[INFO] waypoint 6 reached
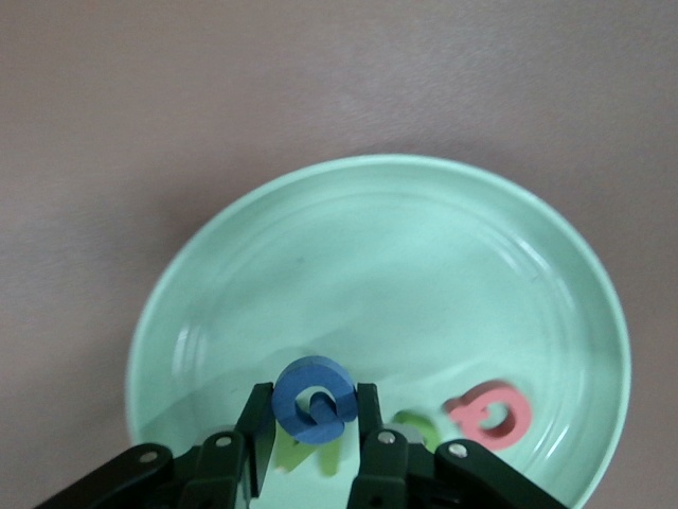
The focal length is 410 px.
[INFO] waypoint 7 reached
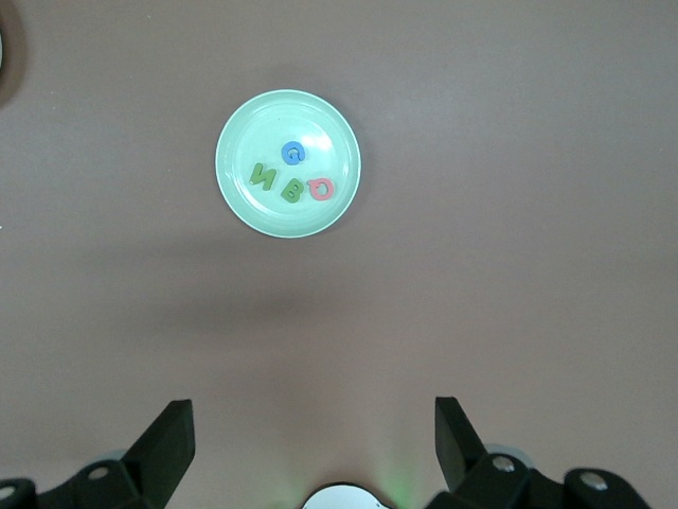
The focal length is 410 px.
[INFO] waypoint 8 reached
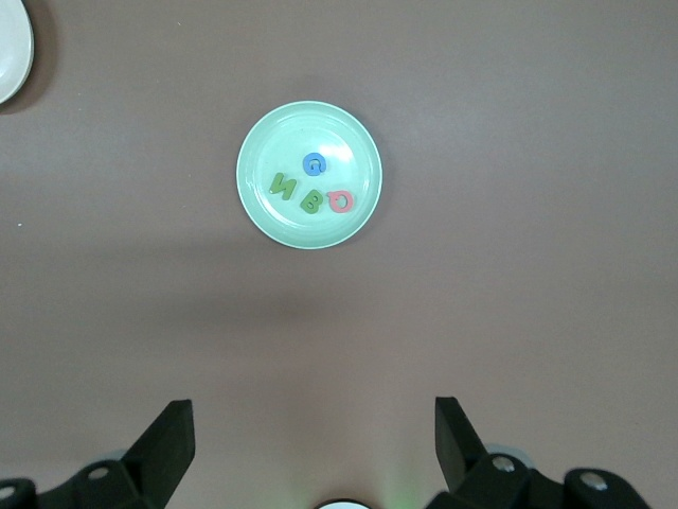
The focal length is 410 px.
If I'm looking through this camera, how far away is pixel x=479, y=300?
About 61.0 centimetres
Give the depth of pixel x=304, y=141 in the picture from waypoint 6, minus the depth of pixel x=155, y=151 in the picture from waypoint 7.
-41.5 centimetres
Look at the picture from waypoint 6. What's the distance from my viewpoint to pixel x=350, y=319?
About 17.7 centimetres
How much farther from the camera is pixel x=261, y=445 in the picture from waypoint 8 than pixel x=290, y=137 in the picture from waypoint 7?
9.1 centimetres
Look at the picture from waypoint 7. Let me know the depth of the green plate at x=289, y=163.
About 57.8 centimetres
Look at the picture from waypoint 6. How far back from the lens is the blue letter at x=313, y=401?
About 15.1 centimetres
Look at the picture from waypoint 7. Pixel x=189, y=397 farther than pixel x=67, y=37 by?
About 11.2 centimetres
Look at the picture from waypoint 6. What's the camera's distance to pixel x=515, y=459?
About 19.1 centimetres
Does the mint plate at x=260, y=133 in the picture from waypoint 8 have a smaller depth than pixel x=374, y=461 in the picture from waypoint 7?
Yes
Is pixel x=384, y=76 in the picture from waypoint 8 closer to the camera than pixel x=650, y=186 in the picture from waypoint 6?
No
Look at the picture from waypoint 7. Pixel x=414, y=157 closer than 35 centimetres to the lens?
No
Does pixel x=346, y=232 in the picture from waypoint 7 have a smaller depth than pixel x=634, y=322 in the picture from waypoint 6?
No
